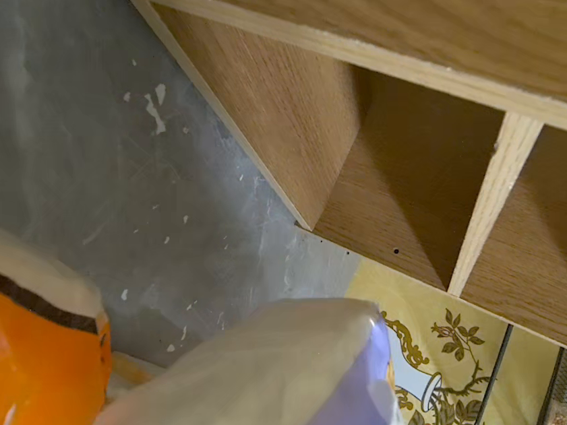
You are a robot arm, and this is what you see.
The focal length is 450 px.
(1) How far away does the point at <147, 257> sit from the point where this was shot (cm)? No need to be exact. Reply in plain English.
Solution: I'd say 28 cm.
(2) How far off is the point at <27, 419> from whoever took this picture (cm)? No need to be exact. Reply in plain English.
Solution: Approximately 12 cm.
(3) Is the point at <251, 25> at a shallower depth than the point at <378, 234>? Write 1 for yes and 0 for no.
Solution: 1
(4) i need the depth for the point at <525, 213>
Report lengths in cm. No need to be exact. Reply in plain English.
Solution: That's 41 cm.
